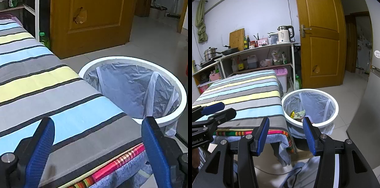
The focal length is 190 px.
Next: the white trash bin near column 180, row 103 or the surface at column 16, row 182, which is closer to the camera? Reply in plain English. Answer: Should be the surface at column 16, row 182.
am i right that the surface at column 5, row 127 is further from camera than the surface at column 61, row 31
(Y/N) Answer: N
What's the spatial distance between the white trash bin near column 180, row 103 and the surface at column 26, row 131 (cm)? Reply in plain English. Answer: Straight line: 29.7 cm.
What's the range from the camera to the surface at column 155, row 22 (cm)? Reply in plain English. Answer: It's about 265.7 cm away.
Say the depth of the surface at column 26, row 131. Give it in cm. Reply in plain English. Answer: Estimated at 22.1 cm.
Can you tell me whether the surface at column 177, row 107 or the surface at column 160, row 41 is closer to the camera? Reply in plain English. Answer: The surface at column 177, row 107, by the look of it.
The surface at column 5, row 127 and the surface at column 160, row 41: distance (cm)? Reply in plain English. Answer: Around 208.4 cm.
